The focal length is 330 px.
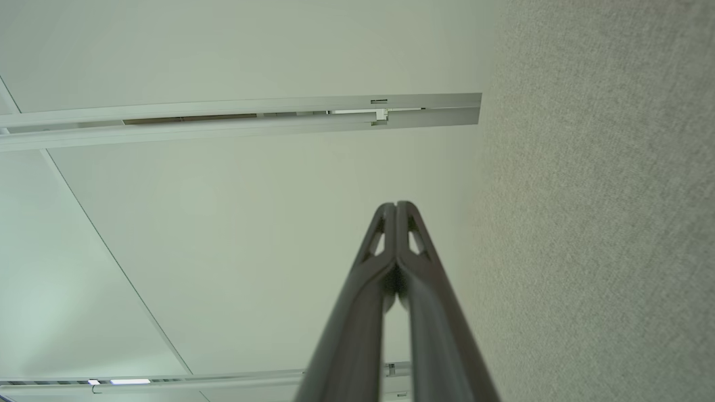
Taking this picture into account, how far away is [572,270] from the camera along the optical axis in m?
0.205

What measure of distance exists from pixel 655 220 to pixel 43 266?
4.436 ft

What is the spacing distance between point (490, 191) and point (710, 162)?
236 mm

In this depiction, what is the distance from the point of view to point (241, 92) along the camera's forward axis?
2.287 feet

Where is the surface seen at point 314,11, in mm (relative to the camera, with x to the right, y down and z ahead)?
(-79, -350, 603)

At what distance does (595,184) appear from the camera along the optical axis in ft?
0.585

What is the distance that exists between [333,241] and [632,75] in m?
0.828

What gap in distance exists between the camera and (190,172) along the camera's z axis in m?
0.809

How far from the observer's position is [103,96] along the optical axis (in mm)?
704

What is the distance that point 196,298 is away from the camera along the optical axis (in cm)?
107.2

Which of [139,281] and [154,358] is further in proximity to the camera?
[154,358]

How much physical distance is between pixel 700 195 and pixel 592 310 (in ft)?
0.320

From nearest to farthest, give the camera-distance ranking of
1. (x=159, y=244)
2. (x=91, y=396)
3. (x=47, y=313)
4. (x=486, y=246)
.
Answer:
(x=486, y=246) → (x=159, y=244) → (x=47, y=313) → (x=91, y=396)

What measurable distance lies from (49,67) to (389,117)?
687 millimetres

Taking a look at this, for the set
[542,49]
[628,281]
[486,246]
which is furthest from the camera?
[486,246]

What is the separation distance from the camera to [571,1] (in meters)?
0.187

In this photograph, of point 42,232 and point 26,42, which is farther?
point 42,232

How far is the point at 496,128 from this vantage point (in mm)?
324

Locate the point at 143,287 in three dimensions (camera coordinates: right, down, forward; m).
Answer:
(-0.634, 0.255, 1.046)

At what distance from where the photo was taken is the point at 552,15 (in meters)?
0.210

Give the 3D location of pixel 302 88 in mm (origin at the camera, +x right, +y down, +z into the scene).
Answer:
(-114, -233, 688)

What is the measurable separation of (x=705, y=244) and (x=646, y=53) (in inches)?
3.44

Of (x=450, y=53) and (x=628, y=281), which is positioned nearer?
(x=628, y=281)
